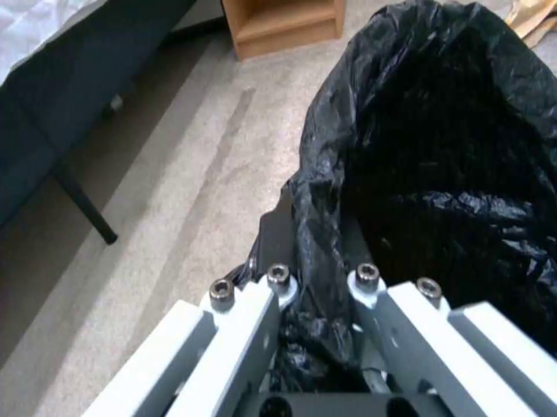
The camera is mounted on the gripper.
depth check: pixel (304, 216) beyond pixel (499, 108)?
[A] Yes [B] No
B
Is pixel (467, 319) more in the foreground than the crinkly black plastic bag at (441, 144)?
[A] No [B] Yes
B
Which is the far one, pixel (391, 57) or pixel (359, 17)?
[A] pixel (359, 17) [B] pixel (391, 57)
A
